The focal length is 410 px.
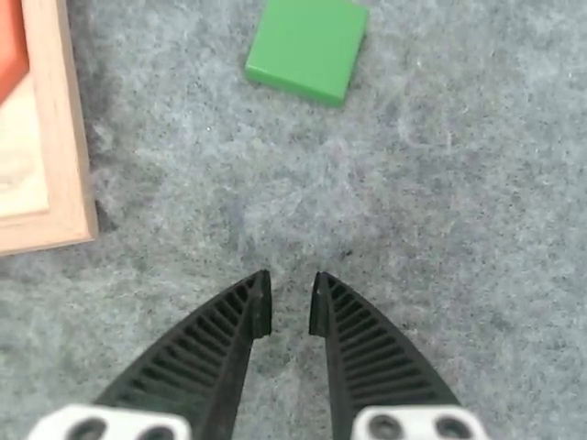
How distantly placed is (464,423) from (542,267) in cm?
10.7

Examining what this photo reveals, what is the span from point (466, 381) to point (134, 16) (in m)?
0.18

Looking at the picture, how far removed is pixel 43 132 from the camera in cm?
13.3

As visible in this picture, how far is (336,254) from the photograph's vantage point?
149 mm

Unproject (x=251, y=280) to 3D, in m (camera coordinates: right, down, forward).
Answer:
(-0.015, 0.017, 0.121)

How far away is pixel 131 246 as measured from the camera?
0.14 m

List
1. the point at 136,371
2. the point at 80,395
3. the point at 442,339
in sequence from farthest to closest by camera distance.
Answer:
the point at 442,339 > the point at 80,395 > the point at 136,371

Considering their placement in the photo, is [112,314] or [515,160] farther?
[515,160]

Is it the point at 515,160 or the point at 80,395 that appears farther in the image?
the point at 515,160

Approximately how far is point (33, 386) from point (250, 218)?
0.282 ft

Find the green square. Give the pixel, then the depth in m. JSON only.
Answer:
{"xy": [307, 47], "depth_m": 0.143}

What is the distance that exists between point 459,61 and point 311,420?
0.14 metres

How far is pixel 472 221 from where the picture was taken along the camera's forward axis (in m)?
0.16

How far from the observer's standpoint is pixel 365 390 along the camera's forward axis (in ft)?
0.29

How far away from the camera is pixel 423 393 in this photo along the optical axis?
0.09 m

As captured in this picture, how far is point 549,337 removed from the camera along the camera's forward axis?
0.16 metres

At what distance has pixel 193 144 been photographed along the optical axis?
0.476 feet

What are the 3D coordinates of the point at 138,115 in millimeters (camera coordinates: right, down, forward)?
(-56, -36, 143)
